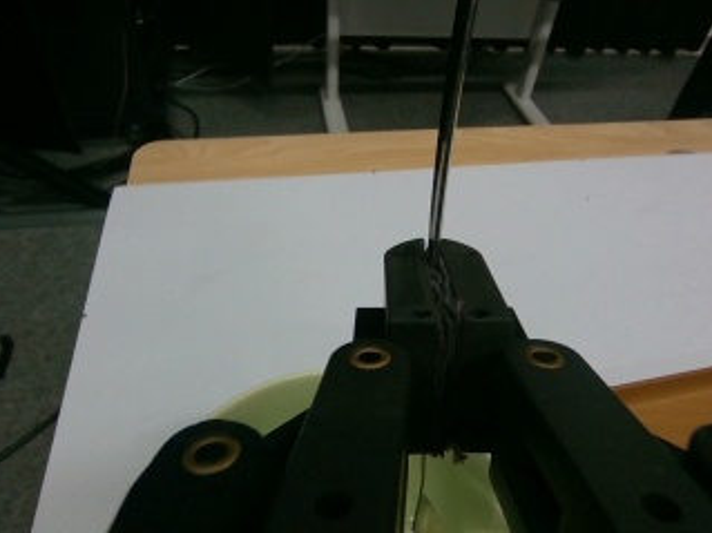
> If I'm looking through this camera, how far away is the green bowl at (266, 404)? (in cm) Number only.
18.4
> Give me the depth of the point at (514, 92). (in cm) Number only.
184.7
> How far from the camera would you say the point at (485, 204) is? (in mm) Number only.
382
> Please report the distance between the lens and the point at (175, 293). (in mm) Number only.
301
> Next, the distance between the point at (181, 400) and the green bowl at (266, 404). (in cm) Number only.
8.8
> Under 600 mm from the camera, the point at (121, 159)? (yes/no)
No
